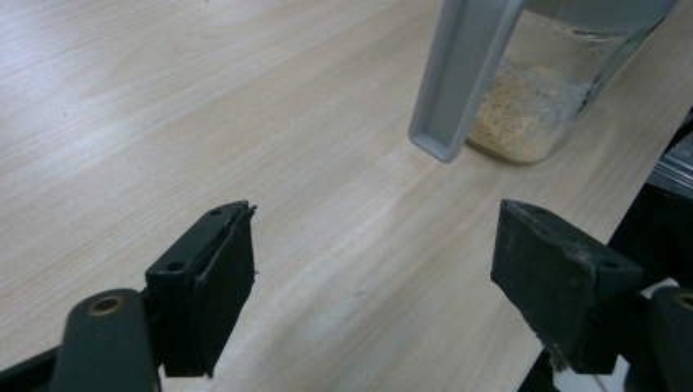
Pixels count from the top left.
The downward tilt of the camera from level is 55 degrees.
